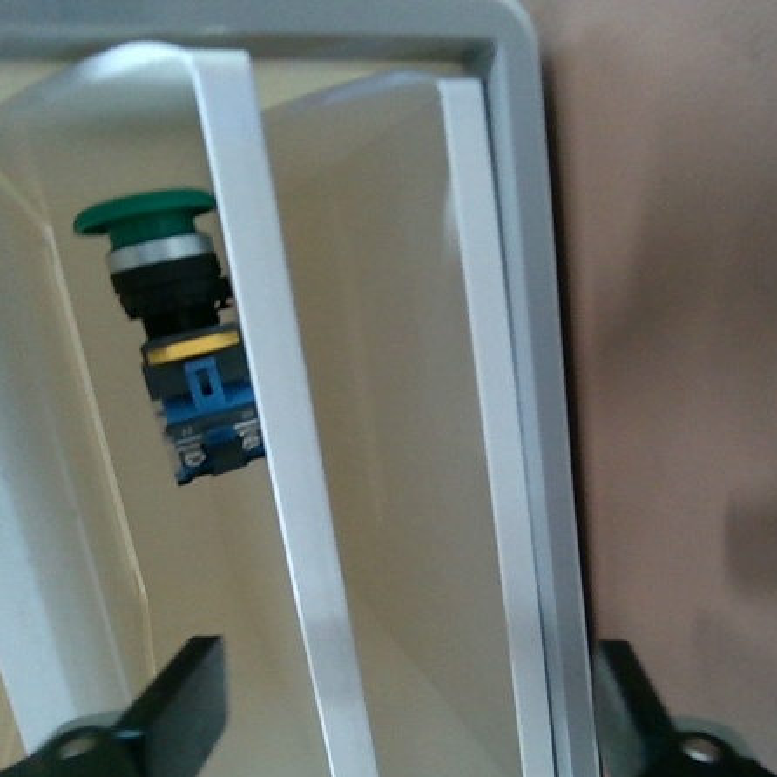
Prompt: Up or down in the image to point at the shallow white drawer at x=520, y=436?
Response: Up, as the camera sees it.

Prompt: Along the tool's pointing axis, how far past the tip is the shallow white drawer at x=520, y=436?
Response: About 1.9 inches.

Prompt: What side-to-side motion aligns the claw with the shallow white drawer at x=520, y=436?
Response: Should be 1.2 inches to the right.

